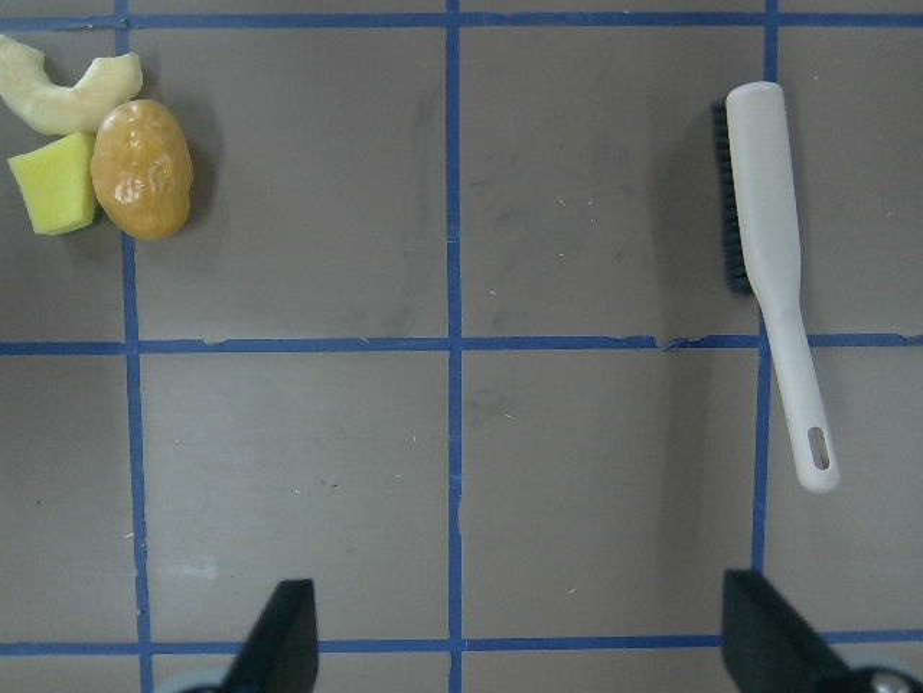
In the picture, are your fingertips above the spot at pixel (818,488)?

No.

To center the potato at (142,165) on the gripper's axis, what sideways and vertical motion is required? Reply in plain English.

The gripper should go 23.1 cm to the left and 15.0 cm up.

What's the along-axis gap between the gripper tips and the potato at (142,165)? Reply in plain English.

30.3 cm or so.

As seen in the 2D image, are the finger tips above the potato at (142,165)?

No.

